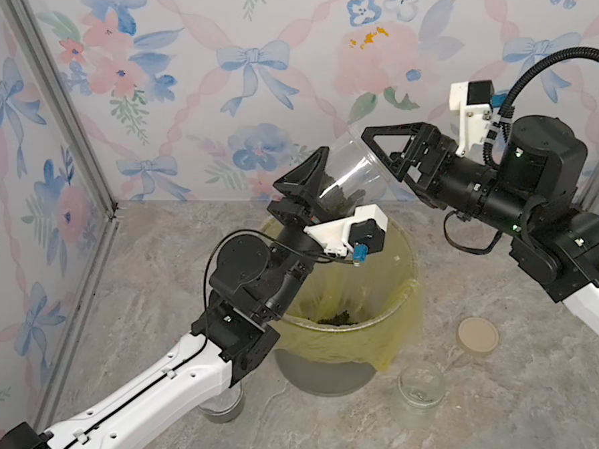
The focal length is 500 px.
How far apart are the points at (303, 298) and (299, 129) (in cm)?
39.9
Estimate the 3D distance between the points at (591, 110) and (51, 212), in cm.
115.7
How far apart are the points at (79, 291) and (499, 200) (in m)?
0.963
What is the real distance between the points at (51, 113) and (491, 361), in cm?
101.5
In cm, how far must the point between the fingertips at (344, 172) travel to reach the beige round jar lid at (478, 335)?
52.4
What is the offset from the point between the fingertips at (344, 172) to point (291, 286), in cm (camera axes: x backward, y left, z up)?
5.5, 6.5, -14.3
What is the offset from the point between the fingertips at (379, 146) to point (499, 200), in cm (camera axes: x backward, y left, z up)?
9.7, -11.4, -7.8
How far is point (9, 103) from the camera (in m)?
0.887
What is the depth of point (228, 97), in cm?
104.5
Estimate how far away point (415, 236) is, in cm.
118.2
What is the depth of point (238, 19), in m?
0.922
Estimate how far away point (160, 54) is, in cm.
97.6
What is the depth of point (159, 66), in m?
0.993
